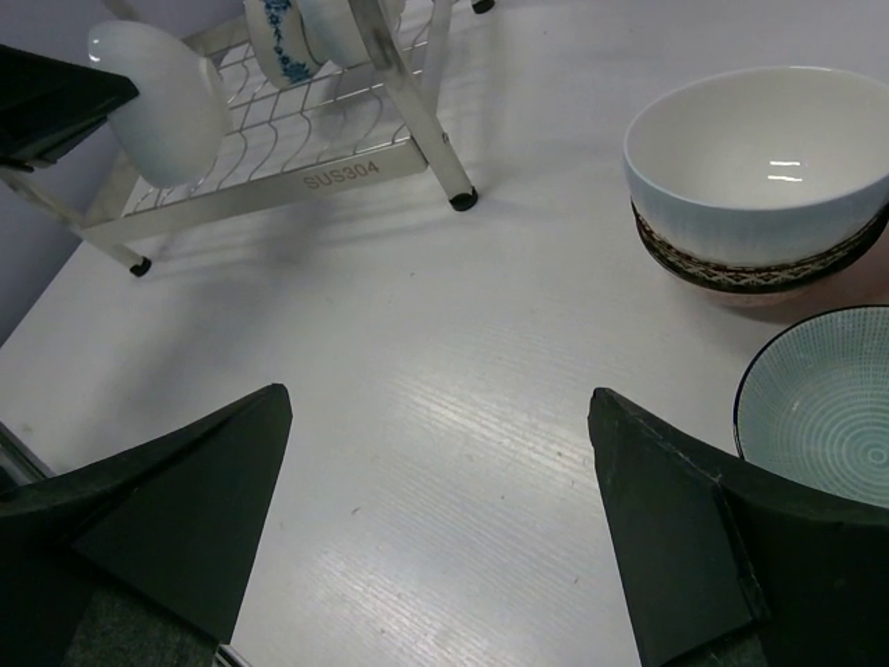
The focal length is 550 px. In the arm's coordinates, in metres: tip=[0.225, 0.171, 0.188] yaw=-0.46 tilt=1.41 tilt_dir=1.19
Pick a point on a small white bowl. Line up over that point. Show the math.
Small white bowl: pixel (171, 131)
Spot straight below the gripper: (587, 520)
Error right in the image ≈ -0.232 m
Error up in the image ≈ 0.254 m
Image right, in the arm's axes = (cos(yaw), sin(yaw)) = (cos(-0.46), sin(-0.46)) = (0.896, -0.444)
Image up, in the arm's axes = (-sin(yaw), cos(yaw)) = (0.444, 0.896)
Move = error right × image right + error up × image up = -0.232 × (0.896, -0.444) + 0.254 × (0.444, 0.896) = (-0.095, 0.331) m
Goal = tip + move = (0.225, 0.171) + (-0.095, 0.331) = (0.130, 0.502) m
Distance to move = √((-0.095)² + 0.331²) = 0.344 m
Already lined up (within 0.02 m)? 0.344 ≥ 0.02, so no
